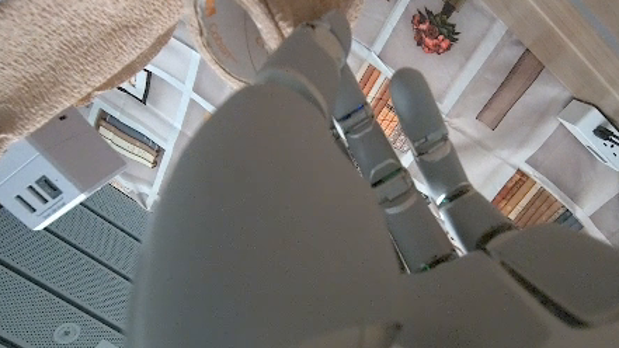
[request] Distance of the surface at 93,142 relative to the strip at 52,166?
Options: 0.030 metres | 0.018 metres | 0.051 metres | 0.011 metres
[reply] 0.030 metres
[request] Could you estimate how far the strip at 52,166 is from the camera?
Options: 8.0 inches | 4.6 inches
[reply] 8.0 inches
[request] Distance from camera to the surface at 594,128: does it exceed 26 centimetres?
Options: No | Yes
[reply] Yes
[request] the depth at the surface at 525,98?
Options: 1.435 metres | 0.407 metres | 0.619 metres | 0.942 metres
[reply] 0.619 metres
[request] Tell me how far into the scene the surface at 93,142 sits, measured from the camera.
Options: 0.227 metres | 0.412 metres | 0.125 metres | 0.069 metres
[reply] 0.227 metres
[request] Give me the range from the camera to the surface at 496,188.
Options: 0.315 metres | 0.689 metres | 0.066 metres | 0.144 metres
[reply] 0.689 metres
